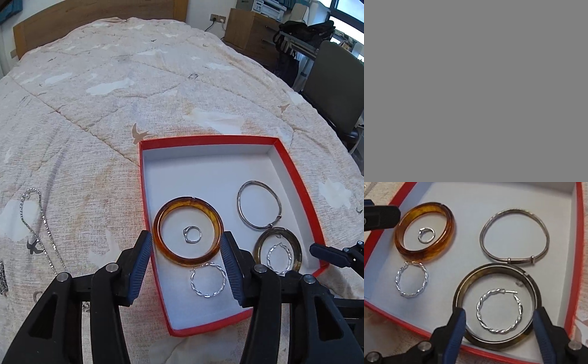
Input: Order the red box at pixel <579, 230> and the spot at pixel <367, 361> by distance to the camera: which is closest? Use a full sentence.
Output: Of the red box at pixel <579, 230> and the spot at pixel <367, 361>, the shallower in depth is the spot at pixel <367, 361>.
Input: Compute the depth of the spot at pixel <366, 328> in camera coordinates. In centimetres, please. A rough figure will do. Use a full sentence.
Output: From where the picture was taken, the spot at pixel <366, 328> is about 16 cm away.
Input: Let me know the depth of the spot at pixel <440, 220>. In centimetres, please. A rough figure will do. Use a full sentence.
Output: The z-distance from the camera to the spot at pixel <440, 220> is 20 cm.
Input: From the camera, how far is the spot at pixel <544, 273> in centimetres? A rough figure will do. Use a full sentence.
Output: From the lens, the spot at pixel <544, 273> is about 16 cm away.
